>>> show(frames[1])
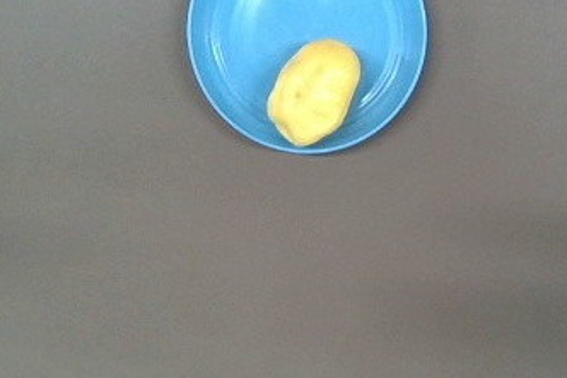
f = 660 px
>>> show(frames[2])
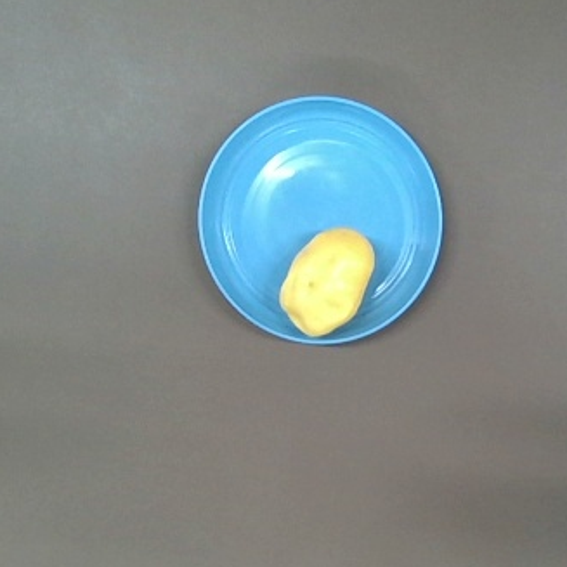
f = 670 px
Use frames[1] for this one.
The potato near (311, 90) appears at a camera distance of 53.1 centimeters.
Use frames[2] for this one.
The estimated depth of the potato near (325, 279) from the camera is 52.9 centimeters.
